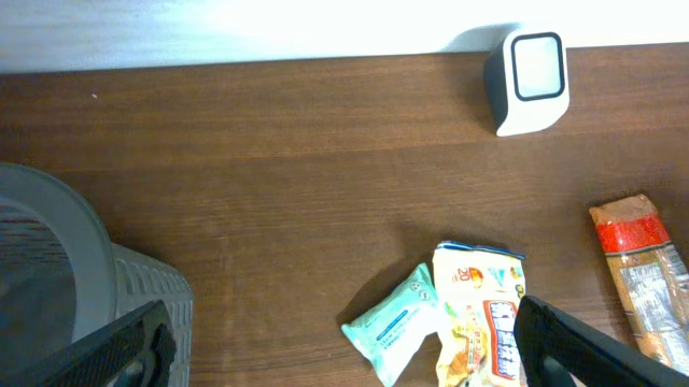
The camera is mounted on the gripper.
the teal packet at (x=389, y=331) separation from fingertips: 0.346 m.
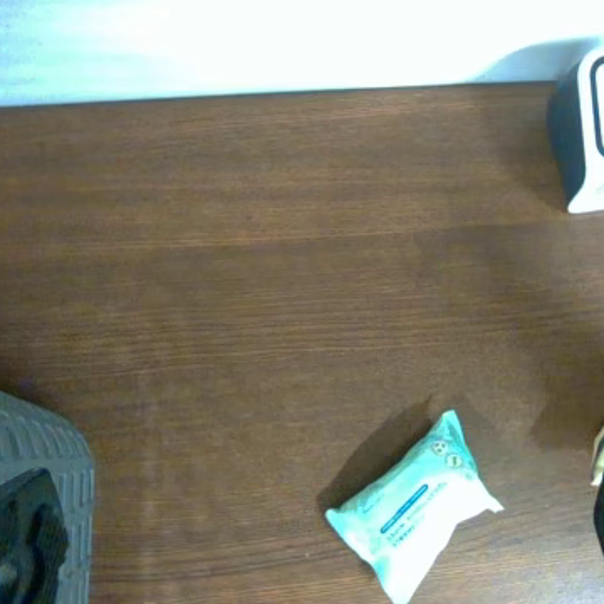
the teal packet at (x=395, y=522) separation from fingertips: 0.350 m.
